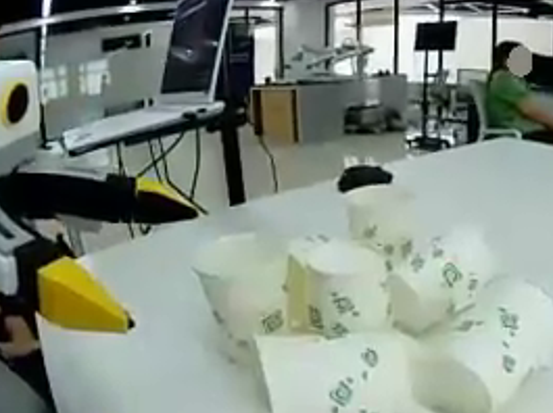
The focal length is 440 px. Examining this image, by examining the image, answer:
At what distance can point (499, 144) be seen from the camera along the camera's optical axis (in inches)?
41.84

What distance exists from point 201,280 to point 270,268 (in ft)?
0.172

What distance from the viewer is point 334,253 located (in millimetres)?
305

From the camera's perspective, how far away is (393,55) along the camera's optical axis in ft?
17.274

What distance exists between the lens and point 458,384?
8.97 inches

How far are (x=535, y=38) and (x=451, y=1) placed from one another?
1.206 m

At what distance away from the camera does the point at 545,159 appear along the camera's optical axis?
87.4 cm

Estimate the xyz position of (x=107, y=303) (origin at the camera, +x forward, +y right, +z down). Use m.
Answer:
(0.158, -0.067, 0.035)

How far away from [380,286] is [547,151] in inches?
37.13

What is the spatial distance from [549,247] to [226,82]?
605mm

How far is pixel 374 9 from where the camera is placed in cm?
523.0

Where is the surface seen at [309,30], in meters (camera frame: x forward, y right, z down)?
(5.427, 0.326, -2.288)

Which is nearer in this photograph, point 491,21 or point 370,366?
point 370,366

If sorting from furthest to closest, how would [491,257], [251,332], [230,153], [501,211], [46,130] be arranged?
[46,130]
[230,153]
[501,211]
[491,257]
[251,332]

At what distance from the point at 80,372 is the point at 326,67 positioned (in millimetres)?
5210

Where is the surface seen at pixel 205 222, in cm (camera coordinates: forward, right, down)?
(65.9, -10.8, 2.3)

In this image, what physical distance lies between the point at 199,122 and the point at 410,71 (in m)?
5.087

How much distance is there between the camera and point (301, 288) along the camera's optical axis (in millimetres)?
302

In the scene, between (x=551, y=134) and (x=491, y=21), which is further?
(x=491, y=21)

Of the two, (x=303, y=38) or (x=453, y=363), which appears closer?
(x=453, y=363)

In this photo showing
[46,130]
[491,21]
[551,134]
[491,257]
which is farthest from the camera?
[46,130]

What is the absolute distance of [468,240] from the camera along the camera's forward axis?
337mm

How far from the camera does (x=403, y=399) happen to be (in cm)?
23.3
